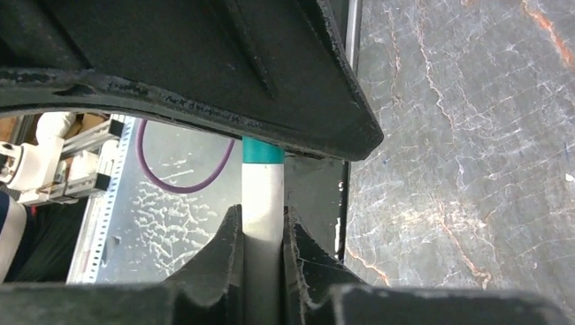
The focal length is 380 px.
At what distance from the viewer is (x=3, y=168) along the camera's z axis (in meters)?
0.819

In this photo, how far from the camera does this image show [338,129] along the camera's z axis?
11.1cm

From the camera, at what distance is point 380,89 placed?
361 millimetres

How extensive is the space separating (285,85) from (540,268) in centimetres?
22.5

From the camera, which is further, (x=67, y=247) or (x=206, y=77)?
(x=67, y=247)

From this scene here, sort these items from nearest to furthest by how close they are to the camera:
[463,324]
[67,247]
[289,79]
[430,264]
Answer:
[463,324] < [289,79] < [430,264] < [67,247]

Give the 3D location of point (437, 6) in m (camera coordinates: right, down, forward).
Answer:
(0.133, -0.139, 0.349)

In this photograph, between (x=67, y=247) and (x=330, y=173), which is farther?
(x=67, y=247)

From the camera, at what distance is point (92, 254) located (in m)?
0.647

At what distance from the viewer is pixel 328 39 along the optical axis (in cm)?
10.5

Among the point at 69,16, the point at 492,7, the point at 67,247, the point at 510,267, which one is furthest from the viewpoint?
the point at 67,247

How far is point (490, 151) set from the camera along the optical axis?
0.280m

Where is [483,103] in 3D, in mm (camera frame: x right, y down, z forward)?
(147, -44, 294)

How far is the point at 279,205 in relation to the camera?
0.369ft

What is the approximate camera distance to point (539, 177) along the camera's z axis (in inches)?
10.04

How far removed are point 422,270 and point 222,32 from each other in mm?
249

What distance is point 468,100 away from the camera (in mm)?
303

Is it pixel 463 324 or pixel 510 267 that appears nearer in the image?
pixel 463 324

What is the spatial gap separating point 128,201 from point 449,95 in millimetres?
508

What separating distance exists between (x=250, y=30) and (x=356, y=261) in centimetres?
26.2

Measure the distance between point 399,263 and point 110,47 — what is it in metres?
0.270

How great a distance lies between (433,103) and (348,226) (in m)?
0.125

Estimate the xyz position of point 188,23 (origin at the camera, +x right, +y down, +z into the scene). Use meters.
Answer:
(-0.023, -0.033, 0.089)
